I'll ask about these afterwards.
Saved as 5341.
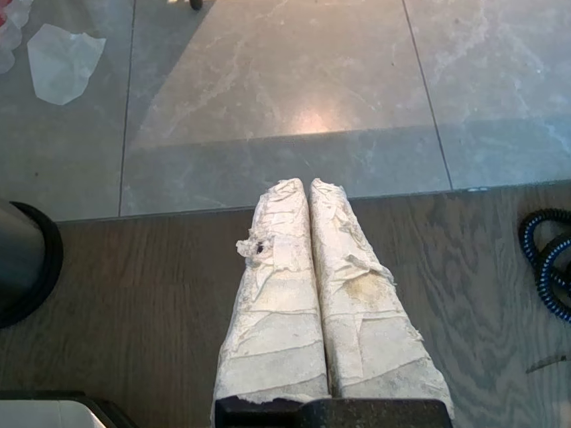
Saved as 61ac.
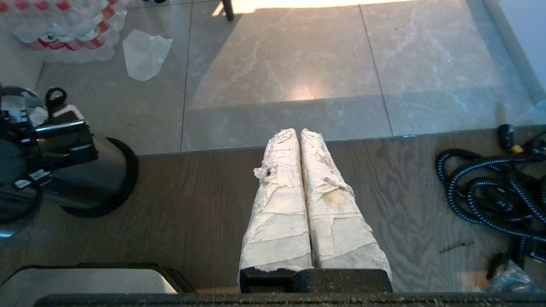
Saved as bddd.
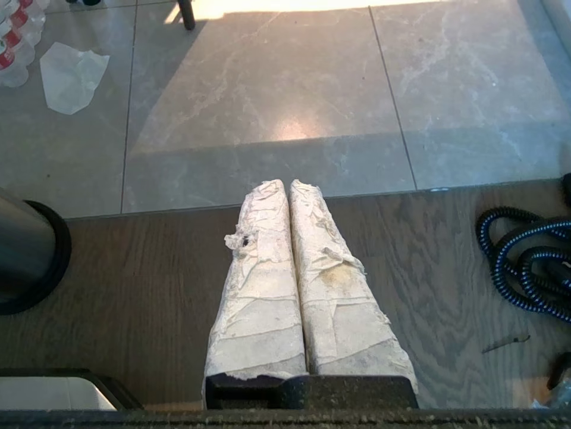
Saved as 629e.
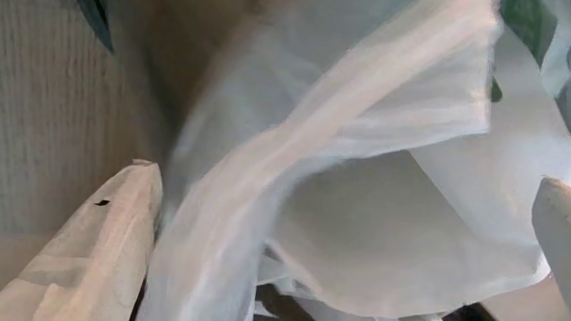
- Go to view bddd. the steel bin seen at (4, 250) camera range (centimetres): 59
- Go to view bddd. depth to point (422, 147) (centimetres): 87
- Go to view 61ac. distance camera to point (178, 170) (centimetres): 79
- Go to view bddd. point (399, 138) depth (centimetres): 88
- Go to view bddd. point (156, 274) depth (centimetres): 74
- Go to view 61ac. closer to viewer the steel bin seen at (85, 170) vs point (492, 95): steel bin seen at (85, 170)
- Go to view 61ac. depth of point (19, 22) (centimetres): 82
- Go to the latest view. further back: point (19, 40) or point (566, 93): point (19, 40)
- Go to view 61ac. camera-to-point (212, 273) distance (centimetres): 69
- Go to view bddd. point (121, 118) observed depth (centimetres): 88
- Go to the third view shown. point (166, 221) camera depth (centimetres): 79
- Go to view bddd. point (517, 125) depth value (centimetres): 90
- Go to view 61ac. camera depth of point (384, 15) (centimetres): 99
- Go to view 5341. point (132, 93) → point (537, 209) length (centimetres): 83
